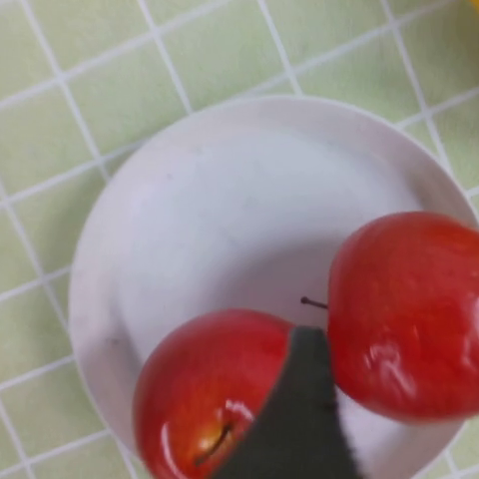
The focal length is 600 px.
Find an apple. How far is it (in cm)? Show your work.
Pixel: (429, 294)
Edge pixels: (429, 213), (429, 420)
Span in pixels = 420 − 213 = 207 px
Real span ≈ 6.8 cm
Depth = focal length × real span ÷ span in pixels = 600 × 6.8 ÷ 207 = 19.7 cm
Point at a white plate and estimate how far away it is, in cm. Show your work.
Pixel: (232, 212)
Edge pixels: (72, 340), (396, 130)
Span in pixels = √((396 − 72)² + (340 − 130)²) = 386 px
Real span ≈ 16.8 cm
Depth = focal length × real span ÷ span in pixels = 600 × 16.8 ÷ 386 = 26.1 cm
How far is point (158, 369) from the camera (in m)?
0.216
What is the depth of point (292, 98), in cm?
24.7
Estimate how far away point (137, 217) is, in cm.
27.5
